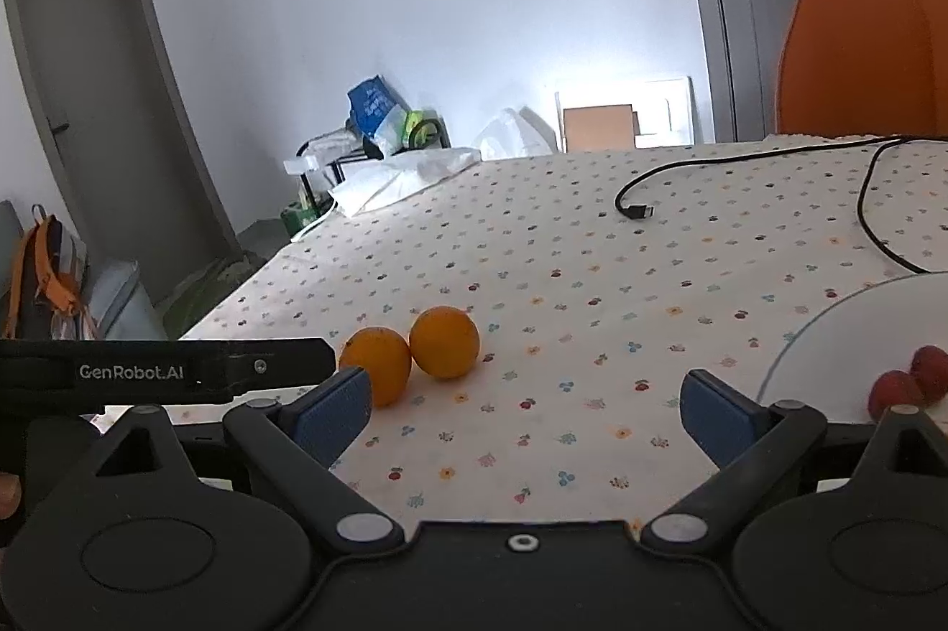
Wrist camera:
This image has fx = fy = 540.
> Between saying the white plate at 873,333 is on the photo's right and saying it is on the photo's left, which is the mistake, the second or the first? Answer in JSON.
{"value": "the second"}
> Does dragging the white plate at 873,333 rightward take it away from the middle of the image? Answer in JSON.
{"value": "yes"}
